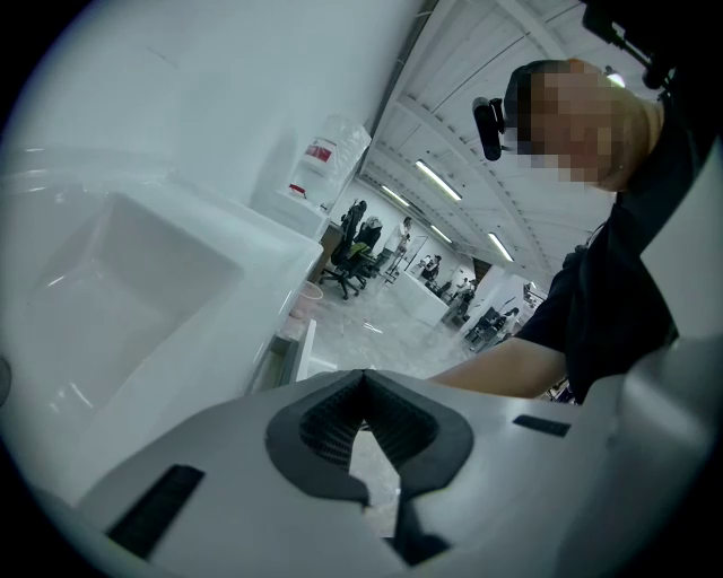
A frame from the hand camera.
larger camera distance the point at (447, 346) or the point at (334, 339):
point at (447, 346)
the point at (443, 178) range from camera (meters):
2.90
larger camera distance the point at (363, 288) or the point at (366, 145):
point at (363, 288)
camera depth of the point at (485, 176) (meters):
2.15
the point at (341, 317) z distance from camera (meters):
1.88
